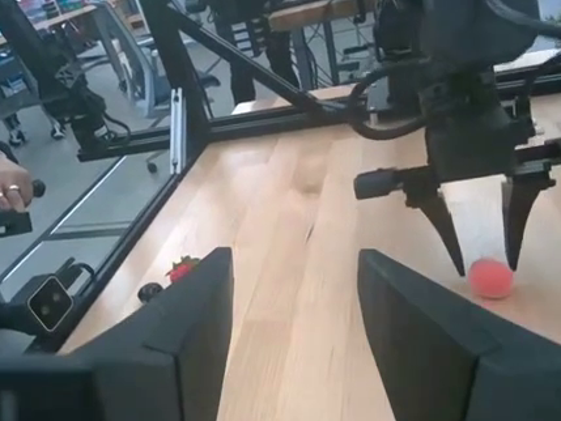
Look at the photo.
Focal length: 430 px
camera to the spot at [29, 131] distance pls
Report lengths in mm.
4993 mm
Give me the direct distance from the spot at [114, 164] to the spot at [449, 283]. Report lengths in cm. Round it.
360 cm
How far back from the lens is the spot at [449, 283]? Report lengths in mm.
369 mm
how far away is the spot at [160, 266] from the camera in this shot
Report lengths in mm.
490 mm
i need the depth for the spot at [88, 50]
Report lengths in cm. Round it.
425 cm
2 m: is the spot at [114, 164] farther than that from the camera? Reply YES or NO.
YES
